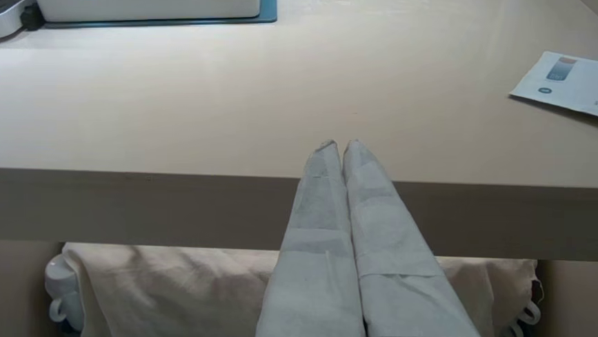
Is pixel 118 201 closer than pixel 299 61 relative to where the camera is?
Yes

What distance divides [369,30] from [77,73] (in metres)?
0.343

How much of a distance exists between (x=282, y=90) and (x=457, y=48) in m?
0.221

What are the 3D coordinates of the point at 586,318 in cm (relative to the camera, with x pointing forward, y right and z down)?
(58.7, 38.3, 20.0)

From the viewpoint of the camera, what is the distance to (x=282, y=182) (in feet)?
1.176

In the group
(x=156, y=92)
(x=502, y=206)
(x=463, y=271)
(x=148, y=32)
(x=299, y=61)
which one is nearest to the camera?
(x=502, y=206)

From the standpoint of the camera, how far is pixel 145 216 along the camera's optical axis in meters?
0.393

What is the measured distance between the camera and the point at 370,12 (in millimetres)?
610

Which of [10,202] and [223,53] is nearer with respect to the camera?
[10,202]

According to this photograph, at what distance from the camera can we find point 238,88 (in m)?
0.461

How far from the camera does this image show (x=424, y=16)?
1.969 ft

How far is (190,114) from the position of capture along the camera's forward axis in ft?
1.389

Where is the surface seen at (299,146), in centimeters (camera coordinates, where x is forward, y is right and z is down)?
(38.5, 0.0, -1.9)

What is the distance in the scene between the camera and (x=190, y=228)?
1.309 feet

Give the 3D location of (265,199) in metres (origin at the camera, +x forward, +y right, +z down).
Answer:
(0.370, -0.028, 0.025)

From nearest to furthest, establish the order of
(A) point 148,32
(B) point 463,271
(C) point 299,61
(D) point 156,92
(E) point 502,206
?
1. (E) point 502,206
2. (D) point 156,92
3. (C) point 299,61
4. (A) point 148,32
5. (B) point 463,271

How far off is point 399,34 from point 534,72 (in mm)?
162

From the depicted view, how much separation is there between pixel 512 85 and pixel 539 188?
15.6cm

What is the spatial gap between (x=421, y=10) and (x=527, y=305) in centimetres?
45.9

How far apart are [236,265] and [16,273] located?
0.315 meters

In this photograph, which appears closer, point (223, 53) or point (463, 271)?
point (223, 53)

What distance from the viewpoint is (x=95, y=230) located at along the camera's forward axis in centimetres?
41.4

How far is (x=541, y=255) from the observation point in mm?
405
